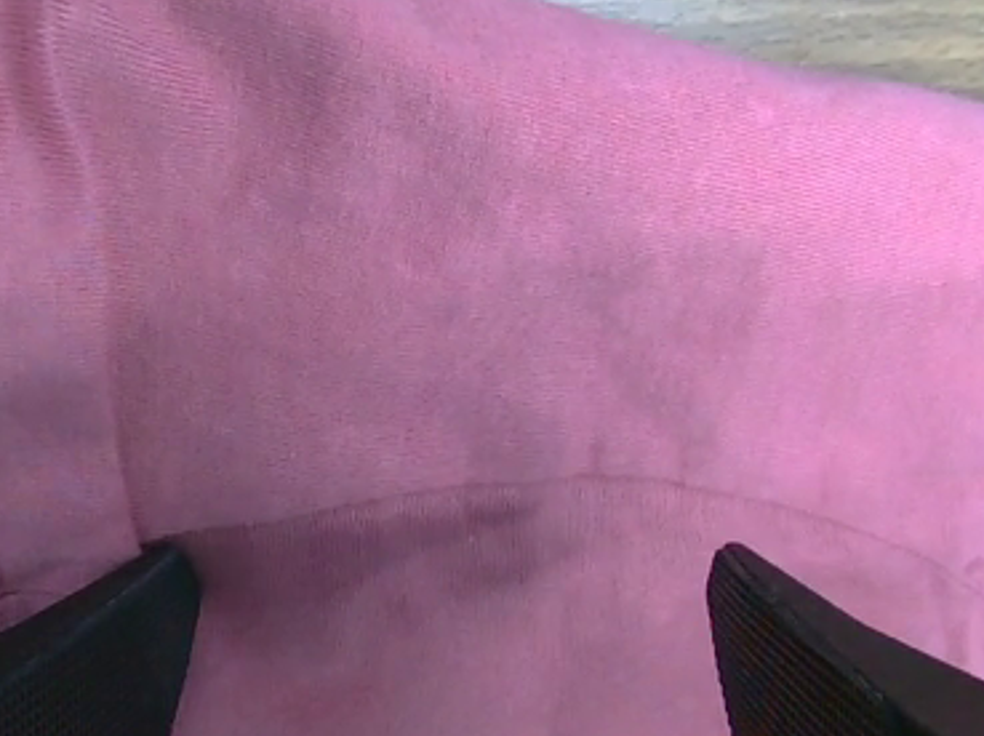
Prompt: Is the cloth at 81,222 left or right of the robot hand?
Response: left

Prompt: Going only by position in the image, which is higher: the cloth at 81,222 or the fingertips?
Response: the cloth at 81,222

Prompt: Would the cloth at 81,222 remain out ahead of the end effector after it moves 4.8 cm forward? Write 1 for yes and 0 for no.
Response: 0

